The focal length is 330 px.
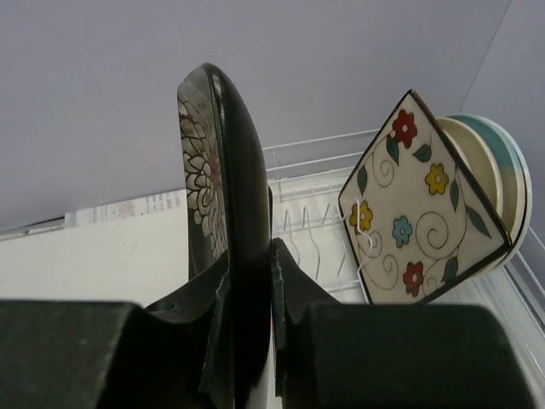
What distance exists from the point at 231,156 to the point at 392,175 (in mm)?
352

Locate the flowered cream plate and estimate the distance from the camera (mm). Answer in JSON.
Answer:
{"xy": [417, 205], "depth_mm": 369}

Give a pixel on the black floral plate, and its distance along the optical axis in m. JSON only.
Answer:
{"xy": [223, 153], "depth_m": 0.103}

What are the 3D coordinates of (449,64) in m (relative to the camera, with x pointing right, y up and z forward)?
(0.265, 0.218, 0.496)

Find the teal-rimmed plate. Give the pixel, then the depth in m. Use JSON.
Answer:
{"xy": [507, 163], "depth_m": 0.333}

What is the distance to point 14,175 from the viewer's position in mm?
531

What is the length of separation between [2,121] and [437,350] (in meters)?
0.580

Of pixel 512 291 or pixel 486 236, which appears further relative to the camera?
pixel 512 291

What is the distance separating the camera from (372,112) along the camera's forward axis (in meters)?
0.554

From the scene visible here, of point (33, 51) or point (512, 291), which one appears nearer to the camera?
point (33, 51)

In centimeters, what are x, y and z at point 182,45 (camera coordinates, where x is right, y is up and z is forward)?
(-11.1, 20.2, 40.8)

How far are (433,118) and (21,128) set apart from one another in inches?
20.92

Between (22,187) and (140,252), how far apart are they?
230 millimetres

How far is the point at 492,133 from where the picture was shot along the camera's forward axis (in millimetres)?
352

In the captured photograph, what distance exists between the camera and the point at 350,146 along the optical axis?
61.2cm

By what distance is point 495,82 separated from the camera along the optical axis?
0.486 meters

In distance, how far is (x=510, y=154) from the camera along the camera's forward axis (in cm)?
33.3

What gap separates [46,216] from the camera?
2.049 ft

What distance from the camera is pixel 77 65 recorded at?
0.403 meters

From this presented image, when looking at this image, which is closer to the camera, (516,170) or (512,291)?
(516,170)
